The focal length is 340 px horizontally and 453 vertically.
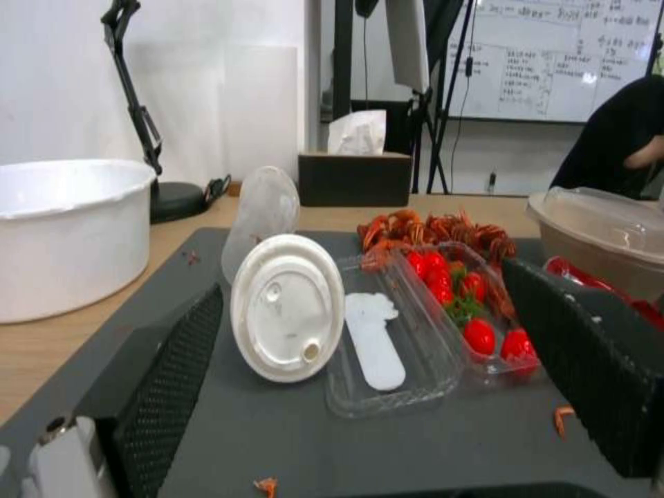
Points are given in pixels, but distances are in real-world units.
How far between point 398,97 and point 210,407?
99.50 inches

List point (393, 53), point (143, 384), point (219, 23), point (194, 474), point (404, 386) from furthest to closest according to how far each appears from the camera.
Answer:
point (393, 53)
point (219, 23)
point (404, 386)
point (194, 474)
point (143, 384)

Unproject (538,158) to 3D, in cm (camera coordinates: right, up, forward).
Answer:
(173.3, 58.2, 277.9)

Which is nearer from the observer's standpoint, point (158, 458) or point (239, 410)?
point (158, 458)

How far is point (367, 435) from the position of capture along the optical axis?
0.789 feet

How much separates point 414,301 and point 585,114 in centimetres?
286.6

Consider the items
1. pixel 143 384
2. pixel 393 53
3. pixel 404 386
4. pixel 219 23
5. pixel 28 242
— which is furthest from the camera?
pixel 393 53

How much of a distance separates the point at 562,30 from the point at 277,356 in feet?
9.243

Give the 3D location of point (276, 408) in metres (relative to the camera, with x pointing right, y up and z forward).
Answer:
(-0.042, -0.091, 0.260)

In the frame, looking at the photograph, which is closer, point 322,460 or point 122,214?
point 322,460

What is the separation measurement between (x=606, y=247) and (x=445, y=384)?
22.9cm

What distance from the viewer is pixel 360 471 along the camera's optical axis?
218 mm

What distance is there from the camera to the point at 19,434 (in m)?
0.248

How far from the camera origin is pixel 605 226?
16.44 inches

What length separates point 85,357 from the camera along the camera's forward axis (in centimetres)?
32.3

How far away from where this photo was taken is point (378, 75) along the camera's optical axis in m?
2.477

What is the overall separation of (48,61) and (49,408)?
0.656 m

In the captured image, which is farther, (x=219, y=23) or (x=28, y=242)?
(x=219, y=23)

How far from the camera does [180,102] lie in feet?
2.303

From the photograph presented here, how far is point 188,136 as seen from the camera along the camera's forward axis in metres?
0.722

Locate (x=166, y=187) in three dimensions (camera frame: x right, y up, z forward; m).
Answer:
(-0.326, 0.096, 0.661)

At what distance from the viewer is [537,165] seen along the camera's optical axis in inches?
110.12

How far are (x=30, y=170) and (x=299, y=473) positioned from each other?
47.8cm
